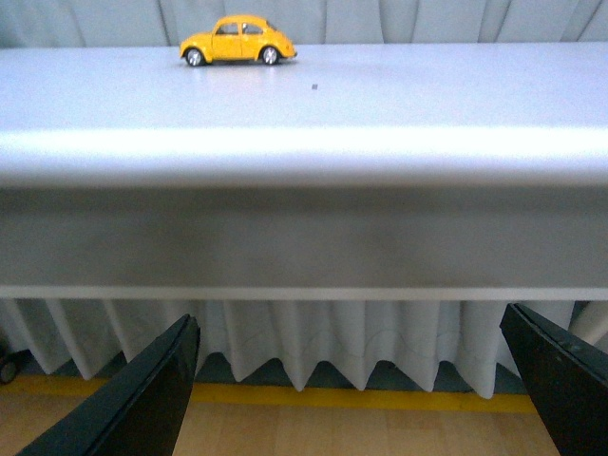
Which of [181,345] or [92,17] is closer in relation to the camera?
[181,345]

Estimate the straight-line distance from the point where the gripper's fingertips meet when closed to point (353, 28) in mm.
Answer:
534

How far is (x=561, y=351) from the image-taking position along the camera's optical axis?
7.9cm

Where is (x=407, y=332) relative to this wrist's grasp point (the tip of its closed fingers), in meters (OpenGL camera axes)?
(0.219, -0.197, -0.732)

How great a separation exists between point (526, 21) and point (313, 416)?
802 mm

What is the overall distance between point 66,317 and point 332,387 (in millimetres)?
600

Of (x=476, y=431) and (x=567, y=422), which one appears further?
(x=476, y=431)

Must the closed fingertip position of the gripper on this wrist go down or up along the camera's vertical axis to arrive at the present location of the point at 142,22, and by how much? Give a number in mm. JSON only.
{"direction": "up", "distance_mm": 319}

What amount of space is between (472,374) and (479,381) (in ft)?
0.059

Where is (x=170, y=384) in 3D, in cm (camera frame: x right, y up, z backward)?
(-3.0, -3.3, -8.3)

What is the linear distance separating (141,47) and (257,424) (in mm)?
743

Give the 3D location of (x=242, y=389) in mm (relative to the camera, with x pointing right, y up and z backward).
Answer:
(-137, -349, -841)

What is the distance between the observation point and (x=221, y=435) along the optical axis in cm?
79.0

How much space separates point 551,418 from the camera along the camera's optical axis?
85 millimetres

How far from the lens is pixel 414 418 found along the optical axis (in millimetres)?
808

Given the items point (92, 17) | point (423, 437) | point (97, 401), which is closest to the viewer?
point (97, 401)

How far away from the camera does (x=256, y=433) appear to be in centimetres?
79.5

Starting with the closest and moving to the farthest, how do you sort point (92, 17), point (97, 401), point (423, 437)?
point (97, 401) → point (92, 17) → point (423, 437)

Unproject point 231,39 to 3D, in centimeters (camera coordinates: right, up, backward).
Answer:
(-7.6, 20.1, -39.1)

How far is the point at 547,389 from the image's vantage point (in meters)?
0.084

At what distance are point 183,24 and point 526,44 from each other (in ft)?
1.567

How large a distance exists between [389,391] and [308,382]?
0.181m

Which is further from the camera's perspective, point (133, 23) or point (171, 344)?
point (133, 23)

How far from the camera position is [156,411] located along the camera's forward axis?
0.253 feet

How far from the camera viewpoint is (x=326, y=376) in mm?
855

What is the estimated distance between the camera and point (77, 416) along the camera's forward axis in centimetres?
6.6

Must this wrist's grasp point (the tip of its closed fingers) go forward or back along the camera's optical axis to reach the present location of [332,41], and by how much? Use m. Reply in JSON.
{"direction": "forward", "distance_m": 0.441}
